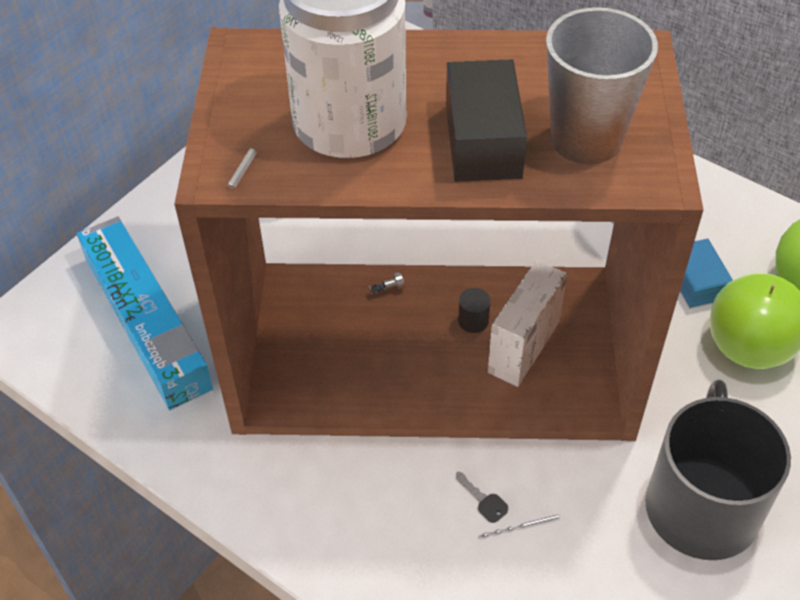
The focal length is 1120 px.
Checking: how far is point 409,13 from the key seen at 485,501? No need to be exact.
74 inches
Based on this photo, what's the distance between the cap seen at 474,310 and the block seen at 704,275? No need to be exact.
8 inches
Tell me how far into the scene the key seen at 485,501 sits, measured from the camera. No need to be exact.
35 inches
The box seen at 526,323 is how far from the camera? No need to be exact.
36 inches
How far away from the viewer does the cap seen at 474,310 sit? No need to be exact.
38 inches
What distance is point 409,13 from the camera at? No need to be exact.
102 inches
